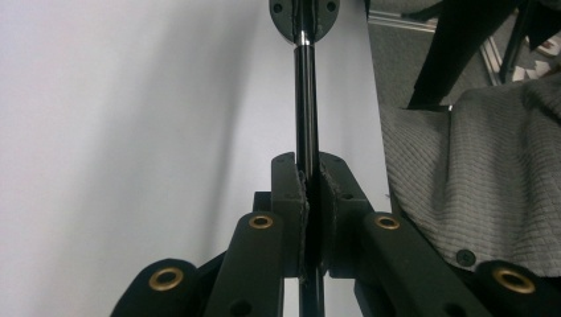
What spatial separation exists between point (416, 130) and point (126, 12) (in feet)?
1.065

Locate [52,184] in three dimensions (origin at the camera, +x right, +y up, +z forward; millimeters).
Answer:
(-148, -17, 184)

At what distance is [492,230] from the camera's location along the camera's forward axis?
0.802 ft

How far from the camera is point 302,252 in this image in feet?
0.267

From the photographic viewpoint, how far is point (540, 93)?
0.284 metres

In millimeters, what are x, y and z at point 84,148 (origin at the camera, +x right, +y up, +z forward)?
(-136, 7, 198)

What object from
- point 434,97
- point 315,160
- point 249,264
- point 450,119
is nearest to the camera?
point 249,264

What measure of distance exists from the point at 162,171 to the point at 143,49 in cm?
11.8

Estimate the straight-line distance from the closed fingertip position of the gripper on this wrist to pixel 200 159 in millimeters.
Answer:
111

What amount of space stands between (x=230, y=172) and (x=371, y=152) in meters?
0.105

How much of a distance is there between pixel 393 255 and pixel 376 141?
0.173 meters

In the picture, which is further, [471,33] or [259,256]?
[471,33]

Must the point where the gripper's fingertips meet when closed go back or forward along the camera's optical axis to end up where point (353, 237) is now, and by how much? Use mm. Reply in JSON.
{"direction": "back", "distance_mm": 35}

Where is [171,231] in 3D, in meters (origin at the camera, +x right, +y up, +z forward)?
(-0.068, -0.046, 0.178)

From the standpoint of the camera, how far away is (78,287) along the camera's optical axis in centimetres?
16.0

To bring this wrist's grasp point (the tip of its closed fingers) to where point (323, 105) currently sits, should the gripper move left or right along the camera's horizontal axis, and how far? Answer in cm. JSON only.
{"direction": "right", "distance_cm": 2.5}

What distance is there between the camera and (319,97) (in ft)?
0.781

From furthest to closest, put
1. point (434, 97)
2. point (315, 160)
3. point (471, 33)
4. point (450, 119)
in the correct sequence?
point (434, 97), point (471, 33), point (450, 119), point (315, 160)

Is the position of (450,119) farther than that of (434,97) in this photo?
No

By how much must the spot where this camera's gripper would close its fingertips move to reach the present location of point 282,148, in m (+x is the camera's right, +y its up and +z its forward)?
(-0.008, 0.015, 0.099)

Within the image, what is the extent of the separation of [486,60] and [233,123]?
5.004 feet

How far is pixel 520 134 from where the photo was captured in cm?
28.5

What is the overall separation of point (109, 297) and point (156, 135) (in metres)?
0.107

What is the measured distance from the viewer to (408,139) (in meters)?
0.325

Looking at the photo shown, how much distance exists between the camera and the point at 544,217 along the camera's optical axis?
22.5 cm

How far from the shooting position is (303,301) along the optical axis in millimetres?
90

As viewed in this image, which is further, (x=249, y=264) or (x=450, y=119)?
(x=450, y=119)
